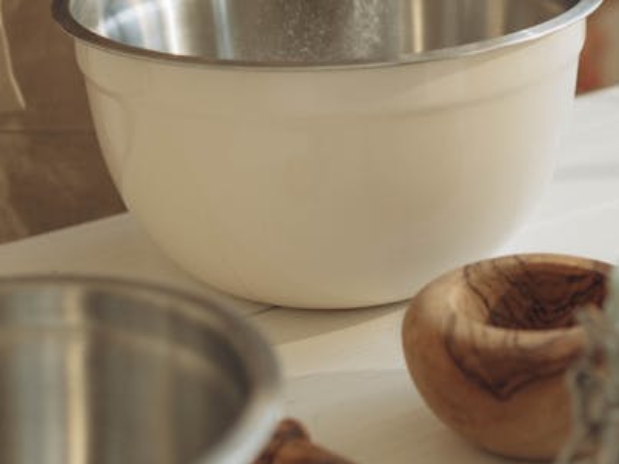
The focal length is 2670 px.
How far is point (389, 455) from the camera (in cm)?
111.1
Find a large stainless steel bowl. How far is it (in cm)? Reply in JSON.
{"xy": [331, 116], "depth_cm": 118.0}
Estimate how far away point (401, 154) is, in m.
1.194
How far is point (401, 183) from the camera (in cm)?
120.0
